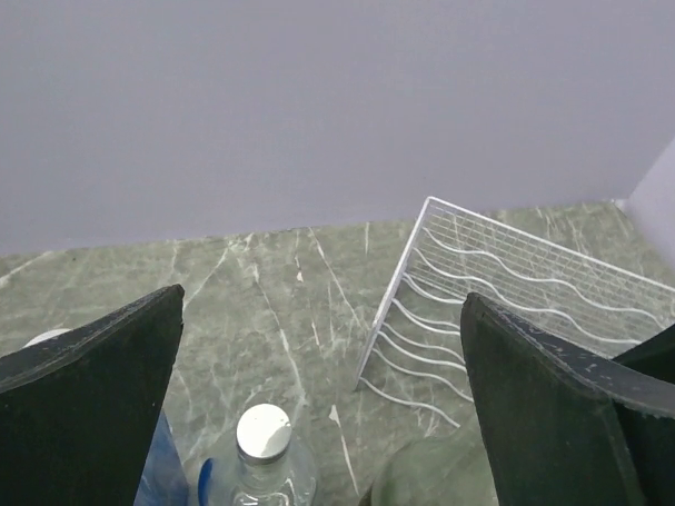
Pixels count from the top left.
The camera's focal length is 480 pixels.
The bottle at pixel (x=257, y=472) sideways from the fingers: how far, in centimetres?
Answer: left 4.4 centimetres
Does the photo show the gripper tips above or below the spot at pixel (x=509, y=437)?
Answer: above
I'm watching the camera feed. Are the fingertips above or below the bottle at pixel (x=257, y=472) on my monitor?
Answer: above
